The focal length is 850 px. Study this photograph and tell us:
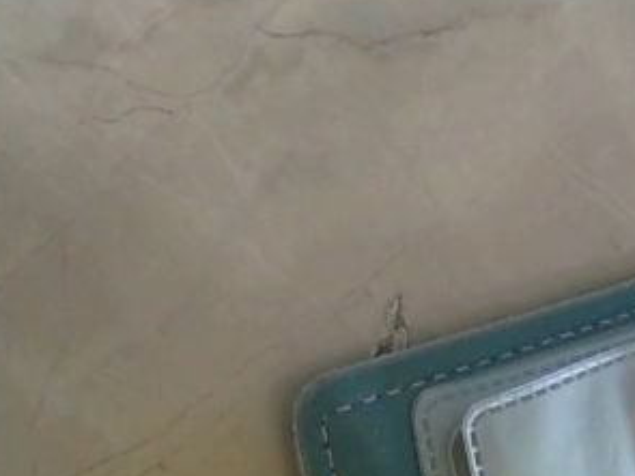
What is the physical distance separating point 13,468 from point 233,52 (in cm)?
4.8

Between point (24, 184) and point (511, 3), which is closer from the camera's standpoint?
point (24, 184)

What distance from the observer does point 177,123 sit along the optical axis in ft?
0.292

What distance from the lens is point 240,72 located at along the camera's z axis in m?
0.092

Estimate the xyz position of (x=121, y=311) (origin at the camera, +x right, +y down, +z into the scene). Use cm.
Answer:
(-2.0, 0.7, 8.6)

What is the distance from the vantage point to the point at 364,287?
3.81 inches

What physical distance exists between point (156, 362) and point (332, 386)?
2.0 cm

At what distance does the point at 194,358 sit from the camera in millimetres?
89

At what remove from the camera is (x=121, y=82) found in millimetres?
87

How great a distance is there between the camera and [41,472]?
0.083 metres

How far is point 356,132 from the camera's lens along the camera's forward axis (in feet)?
0.317

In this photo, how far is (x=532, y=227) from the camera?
0.106 m

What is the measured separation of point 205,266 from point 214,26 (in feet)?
0.083

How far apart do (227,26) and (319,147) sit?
1.6cm

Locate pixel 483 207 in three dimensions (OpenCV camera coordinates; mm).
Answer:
(20, -4, 103)

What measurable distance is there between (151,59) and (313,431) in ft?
0.143

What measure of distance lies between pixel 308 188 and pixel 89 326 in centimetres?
2.8

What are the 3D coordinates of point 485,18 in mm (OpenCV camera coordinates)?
(21, -27, 104)

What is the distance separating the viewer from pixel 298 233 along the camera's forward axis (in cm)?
9.4
